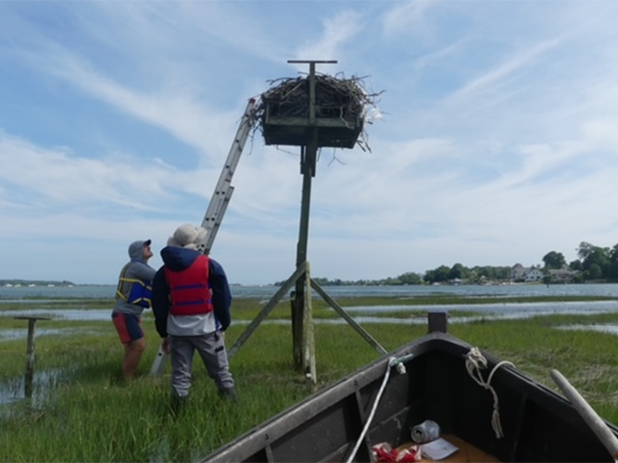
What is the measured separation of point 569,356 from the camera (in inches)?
404

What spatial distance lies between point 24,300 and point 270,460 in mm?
52339

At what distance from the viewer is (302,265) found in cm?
762

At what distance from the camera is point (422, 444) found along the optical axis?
381 cm

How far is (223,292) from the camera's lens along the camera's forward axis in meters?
5.42

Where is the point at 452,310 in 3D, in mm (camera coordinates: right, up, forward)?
(7120, -3929, 27530)

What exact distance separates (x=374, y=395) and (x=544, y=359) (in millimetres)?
7427

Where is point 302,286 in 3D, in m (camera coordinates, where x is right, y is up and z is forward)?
(-0.10, -0.80, 8.00)

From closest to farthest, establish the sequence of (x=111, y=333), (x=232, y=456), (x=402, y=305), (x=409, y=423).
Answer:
(x=232, y=456) < (x=409, y=423) < (x=111, y=333) < (x=402, y=305)

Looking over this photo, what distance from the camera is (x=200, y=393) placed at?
6.14m

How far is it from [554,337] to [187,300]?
11.1 m

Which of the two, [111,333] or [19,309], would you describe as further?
[19,309]

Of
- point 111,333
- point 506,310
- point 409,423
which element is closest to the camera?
point 409,423

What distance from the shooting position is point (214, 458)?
268 cm

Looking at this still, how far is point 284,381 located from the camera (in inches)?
298

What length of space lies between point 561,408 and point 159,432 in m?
3.50

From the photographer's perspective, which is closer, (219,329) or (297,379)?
(219,329)

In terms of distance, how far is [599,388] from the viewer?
7.31 meters

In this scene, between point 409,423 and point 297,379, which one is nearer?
point 409,423

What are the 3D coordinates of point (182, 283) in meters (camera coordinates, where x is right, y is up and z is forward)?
(-1.22, -0.50, 5.28)

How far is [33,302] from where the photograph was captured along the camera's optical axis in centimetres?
4354

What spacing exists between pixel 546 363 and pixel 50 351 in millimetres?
9857

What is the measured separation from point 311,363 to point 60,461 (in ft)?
10.7
